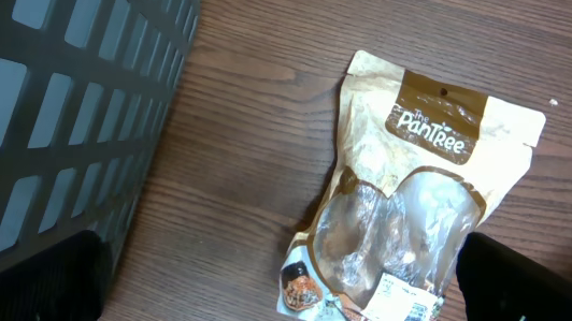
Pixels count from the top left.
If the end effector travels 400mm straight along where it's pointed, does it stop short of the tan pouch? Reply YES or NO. NO
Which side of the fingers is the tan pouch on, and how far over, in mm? 130mm to the right
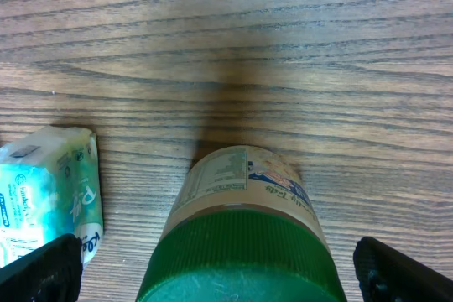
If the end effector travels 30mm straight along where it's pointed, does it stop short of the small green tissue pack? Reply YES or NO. NO
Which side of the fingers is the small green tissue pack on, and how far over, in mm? 72mm to the left
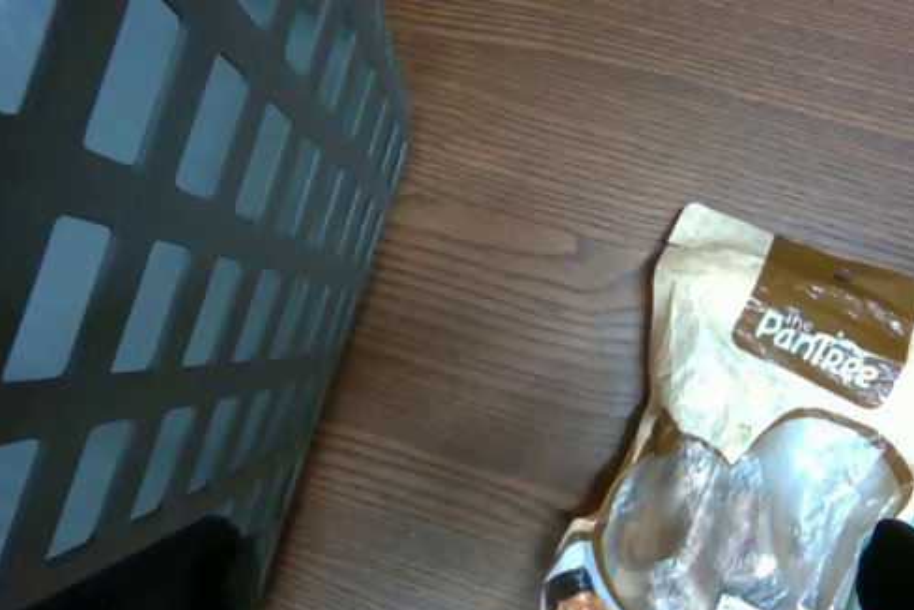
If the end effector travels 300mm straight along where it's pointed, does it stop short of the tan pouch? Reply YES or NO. NO
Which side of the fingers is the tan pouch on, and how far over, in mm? 135mm to the right
